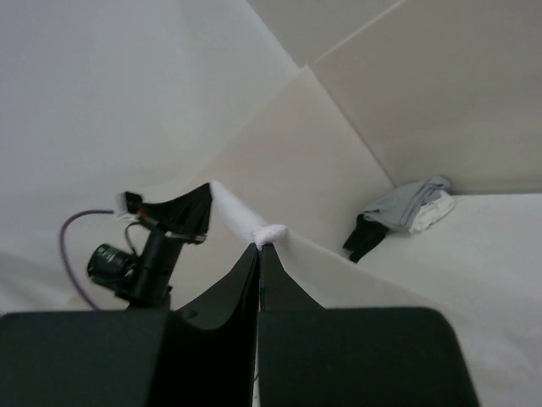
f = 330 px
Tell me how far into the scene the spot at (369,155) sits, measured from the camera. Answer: Approximately 46.0 inches.
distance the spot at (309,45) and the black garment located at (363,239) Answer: Approximately 24.6 inches.
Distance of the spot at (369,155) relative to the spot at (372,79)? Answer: Approximately 12.3 inches.
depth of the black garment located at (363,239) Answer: Approximately 42.4 inches.
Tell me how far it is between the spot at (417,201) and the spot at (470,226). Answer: Approximately 6.4 inches.
